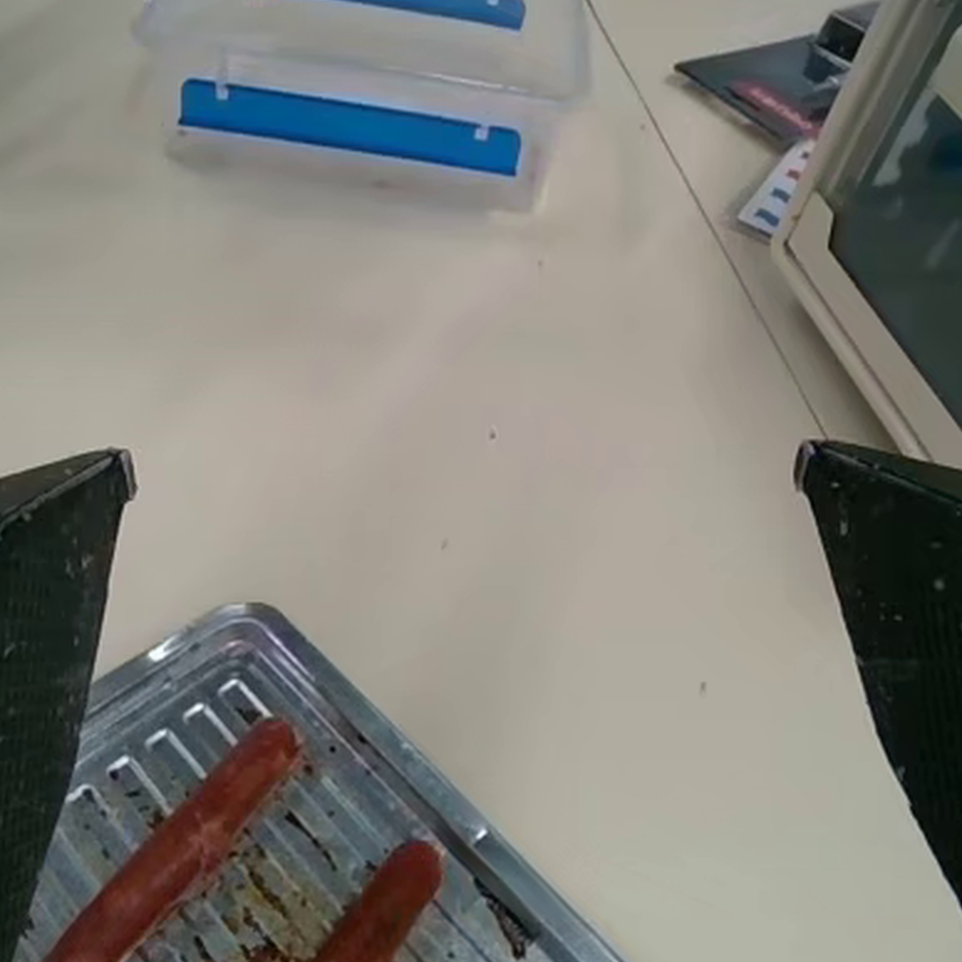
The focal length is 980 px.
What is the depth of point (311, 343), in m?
0.384
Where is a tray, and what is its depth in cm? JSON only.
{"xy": [499, 935], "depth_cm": 24.2}
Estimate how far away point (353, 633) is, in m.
0.300
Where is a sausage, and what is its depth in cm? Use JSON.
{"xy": [184, 851], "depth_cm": 23.2}
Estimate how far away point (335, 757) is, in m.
0.264
